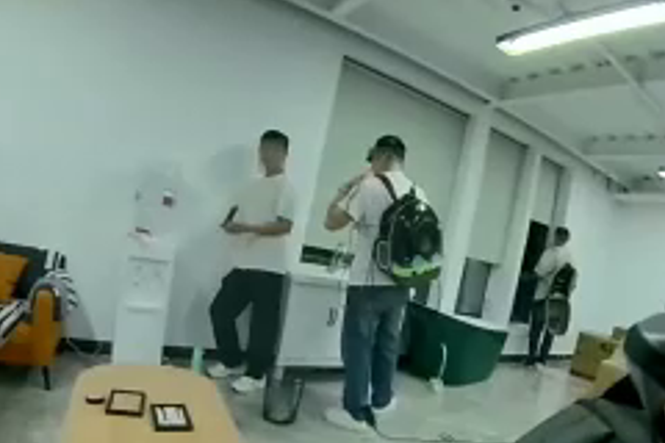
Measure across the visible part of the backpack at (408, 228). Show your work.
Physical size ~ 44.1 cm
Endpoints: (404, 286), (412, 190)
Size in pixels = sqrt((412 - 404)**2 + (286 - 190)**2) = 96 px
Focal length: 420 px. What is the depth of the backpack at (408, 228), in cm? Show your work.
Depth = focal length * physical size / size in pixels = 420 * 44.1 / 96 = 192.9 cm
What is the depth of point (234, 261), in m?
2.571
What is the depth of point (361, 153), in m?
3.312
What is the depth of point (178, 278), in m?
2.560
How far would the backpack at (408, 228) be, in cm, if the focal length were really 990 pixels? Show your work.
Depth = focal length * physical size / size in pixels = 990 * 44.1 / 96 = 454.8 cm
